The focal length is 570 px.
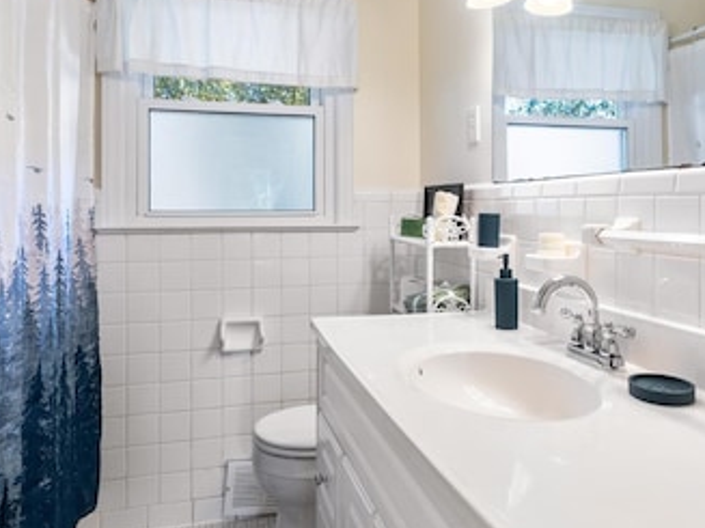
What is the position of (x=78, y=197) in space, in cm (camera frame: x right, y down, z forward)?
(-90, -24, 194)

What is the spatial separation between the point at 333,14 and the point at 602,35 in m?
1.27

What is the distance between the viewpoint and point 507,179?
1.63 metres

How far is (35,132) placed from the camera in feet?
5.00

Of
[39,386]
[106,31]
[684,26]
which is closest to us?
[684,26]

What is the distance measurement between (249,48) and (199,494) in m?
1.69

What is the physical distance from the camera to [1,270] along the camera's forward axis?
1.36 metres

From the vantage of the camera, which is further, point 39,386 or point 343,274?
point 343,274

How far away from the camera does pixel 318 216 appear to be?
233 centimetres

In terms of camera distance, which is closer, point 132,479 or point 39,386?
point 39,386

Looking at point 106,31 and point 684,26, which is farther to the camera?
point 106,31

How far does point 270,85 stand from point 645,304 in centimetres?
163

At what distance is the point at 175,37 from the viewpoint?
2061mm

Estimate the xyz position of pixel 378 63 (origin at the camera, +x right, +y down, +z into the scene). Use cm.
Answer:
(11, -85, 229)

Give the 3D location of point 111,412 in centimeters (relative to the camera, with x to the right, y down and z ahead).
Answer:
(-86, 52, 222)

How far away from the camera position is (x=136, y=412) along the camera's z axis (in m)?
2.24

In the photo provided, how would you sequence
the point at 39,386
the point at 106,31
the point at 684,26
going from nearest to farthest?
the point at 684,26, the point at 39,386, the point at 106,31

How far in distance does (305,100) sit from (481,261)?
1.04 metres

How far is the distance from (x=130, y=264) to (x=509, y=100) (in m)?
1.48

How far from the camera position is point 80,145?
1.96 meters

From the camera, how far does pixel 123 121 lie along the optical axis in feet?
6.95

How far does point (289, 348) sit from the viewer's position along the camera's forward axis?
2320 millimetres

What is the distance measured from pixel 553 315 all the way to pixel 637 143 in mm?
453
